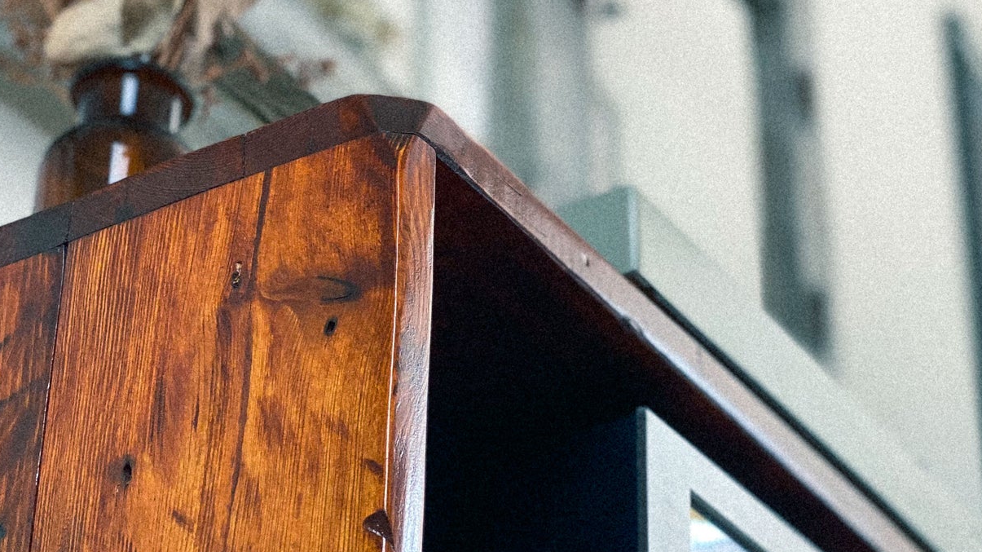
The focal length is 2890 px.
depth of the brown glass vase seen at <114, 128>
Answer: Looks like 66.7in.
